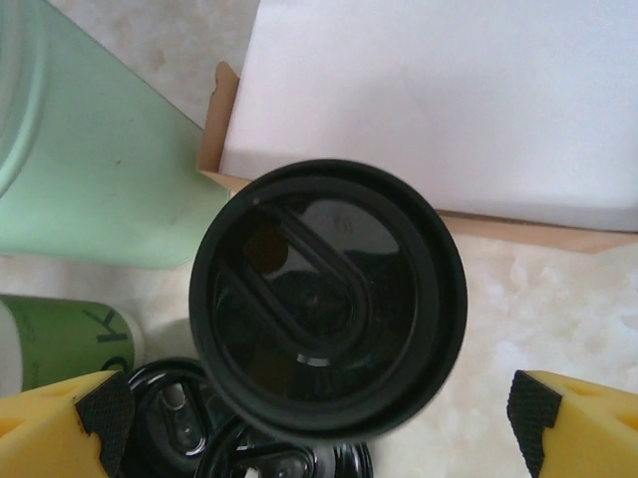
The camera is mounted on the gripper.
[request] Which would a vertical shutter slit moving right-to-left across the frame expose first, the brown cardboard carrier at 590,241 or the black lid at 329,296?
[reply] the brown cardboard carrier
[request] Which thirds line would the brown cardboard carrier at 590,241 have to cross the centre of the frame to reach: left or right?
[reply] left
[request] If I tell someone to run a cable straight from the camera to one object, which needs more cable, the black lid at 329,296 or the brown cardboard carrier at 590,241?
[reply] the brown cardboard carrier
